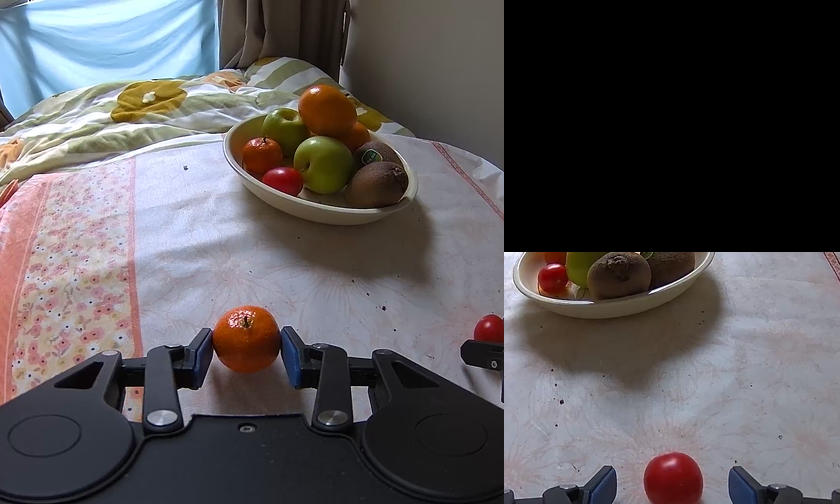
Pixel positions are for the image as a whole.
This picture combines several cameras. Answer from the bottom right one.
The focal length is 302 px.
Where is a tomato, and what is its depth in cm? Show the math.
Pixel: (672, 483)
Endpoints: (644, 490), (702, 476)
Span in the image = sqrt((702 - 644)**2 + (490 - 476)**2) = 60 px
Physical span ~ 3.1 cm
Depth = focal length * physical span / span in the image = 302 * 3.1 / 60 = 15.6 cm
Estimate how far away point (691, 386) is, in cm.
20.8
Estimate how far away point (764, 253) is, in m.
0.317
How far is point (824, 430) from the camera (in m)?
0.187
